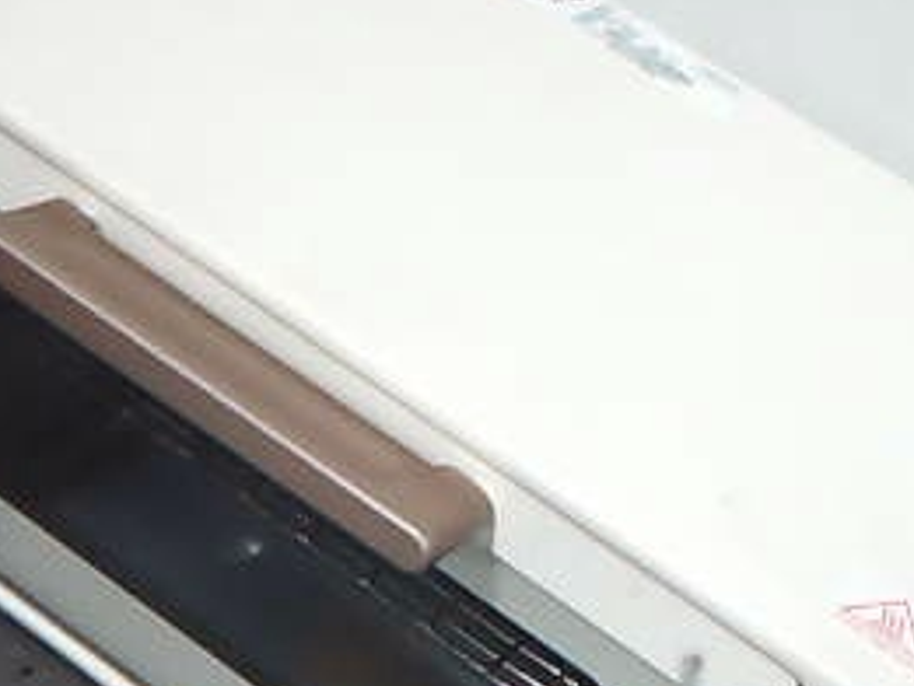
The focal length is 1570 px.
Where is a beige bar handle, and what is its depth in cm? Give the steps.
Location: (43, 250)
Edge pixels: (195, 422), (249, 344)
Size in pixels = sqrt((249 - 195)**2 + (422 - 344)**2) = 95 px
True size ~ 2.2 cm
Distance = focal length * true size / size in pixels = 1570 * 2.2 / 95 = 36.4 cm
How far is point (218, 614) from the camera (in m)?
0.446
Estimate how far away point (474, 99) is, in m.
0.451
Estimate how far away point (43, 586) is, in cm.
48.7
